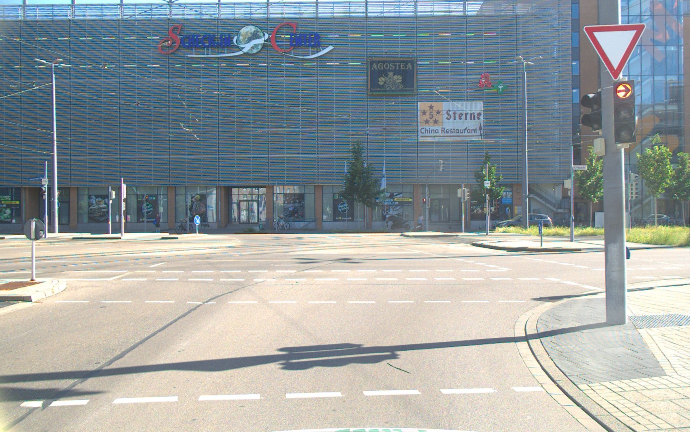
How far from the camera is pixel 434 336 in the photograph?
7.46 meters

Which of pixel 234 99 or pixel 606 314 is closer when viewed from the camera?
pixel 606 314

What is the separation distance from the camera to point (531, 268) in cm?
1568

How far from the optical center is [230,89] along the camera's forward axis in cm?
6280

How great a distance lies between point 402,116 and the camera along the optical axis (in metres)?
62.5

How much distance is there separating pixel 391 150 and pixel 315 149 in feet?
26.9

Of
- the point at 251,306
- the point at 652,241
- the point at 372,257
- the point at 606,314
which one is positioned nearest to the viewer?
the point at 606,314

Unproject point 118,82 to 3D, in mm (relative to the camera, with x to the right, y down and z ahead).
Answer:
(-25213, -13441, 63121)

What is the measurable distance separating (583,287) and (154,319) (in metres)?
8.63

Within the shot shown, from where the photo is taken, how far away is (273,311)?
29.4ft

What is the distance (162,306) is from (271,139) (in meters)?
54.6

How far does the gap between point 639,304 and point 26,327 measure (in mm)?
9289

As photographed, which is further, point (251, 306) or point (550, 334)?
point (251, 306)

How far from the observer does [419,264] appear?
16.6 meters

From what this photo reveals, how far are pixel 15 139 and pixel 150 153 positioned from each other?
14.8 metres

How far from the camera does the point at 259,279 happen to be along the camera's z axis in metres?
13.0

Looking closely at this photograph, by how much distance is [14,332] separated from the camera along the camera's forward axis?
285 inches

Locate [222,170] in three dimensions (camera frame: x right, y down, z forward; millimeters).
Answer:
(-13898, -4354, 62934)

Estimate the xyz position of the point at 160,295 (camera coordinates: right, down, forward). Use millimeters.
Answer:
(-3425, 1416, 10438)

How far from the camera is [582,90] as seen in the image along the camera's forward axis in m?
68.1

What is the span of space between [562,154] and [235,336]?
66.9 meters

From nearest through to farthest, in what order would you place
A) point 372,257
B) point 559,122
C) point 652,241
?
point 372,257 < point 652,241 < point 559,122
